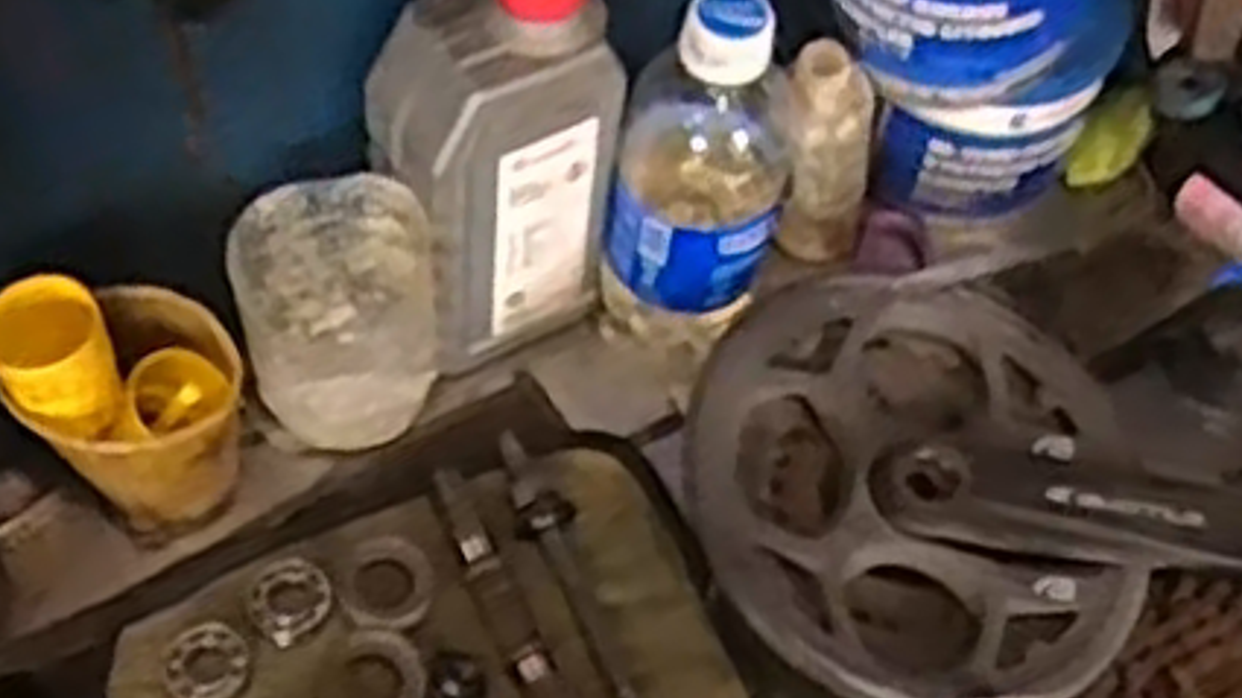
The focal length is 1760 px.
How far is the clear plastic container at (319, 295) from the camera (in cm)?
65.7
